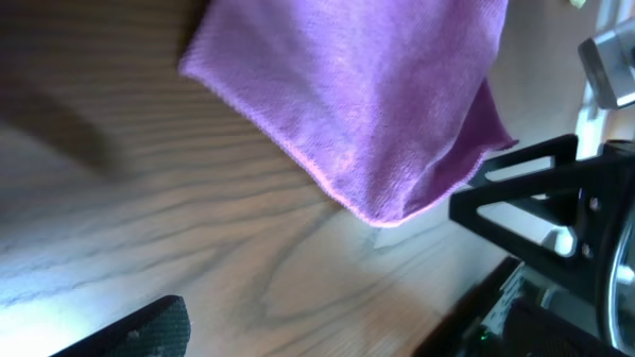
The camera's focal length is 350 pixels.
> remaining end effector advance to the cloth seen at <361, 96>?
approx. 12.6 cm
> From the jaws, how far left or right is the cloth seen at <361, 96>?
1.1 cm right
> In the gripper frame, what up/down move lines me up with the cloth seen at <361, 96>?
3.5 cm up
